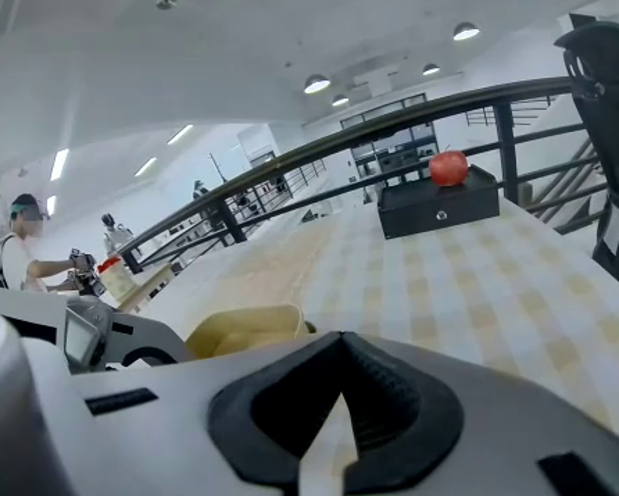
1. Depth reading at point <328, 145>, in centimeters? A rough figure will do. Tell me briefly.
The range from the camera to point <328, 145> is 79 cm.
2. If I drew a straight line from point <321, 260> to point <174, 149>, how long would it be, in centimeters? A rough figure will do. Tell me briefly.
Straight-line distance, point <321, 260> to point <174, 149>: 588 cm.
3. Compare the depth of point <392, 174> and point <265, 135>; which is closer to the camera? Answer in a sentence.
Looking at point <392, 174> and point <265, 135>, what sits nearer the lens is point <392, 174>.
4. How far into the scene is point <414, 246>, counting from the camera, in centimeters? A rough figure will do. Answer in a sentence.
From the look of it, point <414, 246> is 37 cm from the camera.
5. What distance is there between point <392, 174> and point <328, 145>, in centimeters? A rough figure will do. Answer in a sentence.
The vector from point <392, 174> to point <328, 145> has a length of 30 cm.
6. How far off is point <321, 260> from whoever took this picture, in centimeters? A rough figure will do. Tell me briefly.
The distance between the lens and point <321, 260> is 48 cm.
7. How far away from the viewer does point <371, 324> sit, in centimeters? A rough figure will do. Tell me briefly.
The photo places point <371, 324> at a depth of 27 cm.
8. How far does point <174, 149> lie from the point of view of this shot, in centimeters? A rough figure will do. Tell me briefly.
The depth of point <174, 149> is 457 cm.
